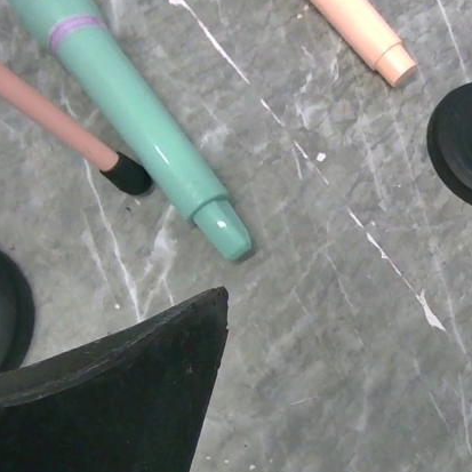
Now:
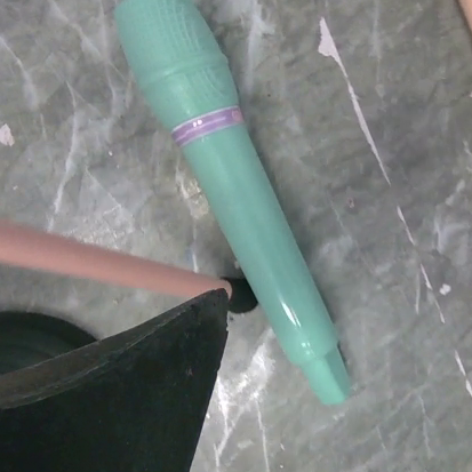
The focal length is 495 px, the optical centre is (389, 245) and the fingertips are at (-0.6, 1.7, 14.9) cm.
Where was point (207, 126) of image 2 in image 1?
[75, 24]
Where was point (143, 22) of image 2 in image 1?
out of view
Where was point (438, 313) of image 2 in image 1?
[321, 177]
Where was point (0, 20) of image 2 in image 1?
out of view
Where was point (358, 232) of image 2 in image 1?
[231, 122]
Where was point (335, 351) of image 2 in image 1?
[227, 202]
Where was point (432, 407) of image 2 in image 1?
[342, 263]
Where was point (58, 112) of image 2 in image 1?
out of view
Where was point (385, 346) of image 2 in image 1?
[280, 213]
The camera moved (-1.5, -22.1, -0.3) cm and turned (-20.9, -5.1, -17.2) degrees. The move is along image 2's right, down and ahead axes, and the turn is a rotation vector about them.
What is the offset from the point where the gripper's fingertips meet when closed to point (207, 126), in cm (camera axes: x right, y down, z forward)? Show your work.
In image 1: (75, 24)
Lens distortion: small
Without the rotation = (75, 24) rotated by (20.9, 5.1, 17.2) degrees = (174, -338)
Shift in y = -338 - 126 = -464 px
Pixels from centre = -338 - 245 = -583 px
Depth = (focal length * move down - pixels from centre * move ahead) / shift = (495 * (-22.1) - (-583) * (-0.3)) / (-464) = (-10939.5 - 174.9) / (-464) = -11114.4 / (-464) = 24.0 cm
Right of the camera = (x - centre x) * depth / focal length = (207 - 389) * 24.0 / 495 = -8.8 cm
Down from the camera = (y - centre y) * depth / focal length = (126 - 245) * 24.0 / 495 = -5.8 cm
From the fingertips = (right, down, depth) - fingertips = (-8.8, -5.8, 24.0) - (-0.6, 1.7, 14.9) = (-8.2, -7.5, 9.1) cm
Between the fingers? no
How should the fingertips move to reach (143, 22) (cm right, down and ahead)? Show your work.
In image 1: out of view, so can't triangulate
Depth by eye ≈ 22.3 cm
Right of the camera ≈ -11.2 cm
Down from the camera ≈ -10.2 cm
From the fingertips = (right, down, depth) - fingertips = (-11.2, -10.2, 22.3) - (-0.6, 1.7, 14.9) = (-10.6, -11.9, 7.4) cm
Between the fingers? no
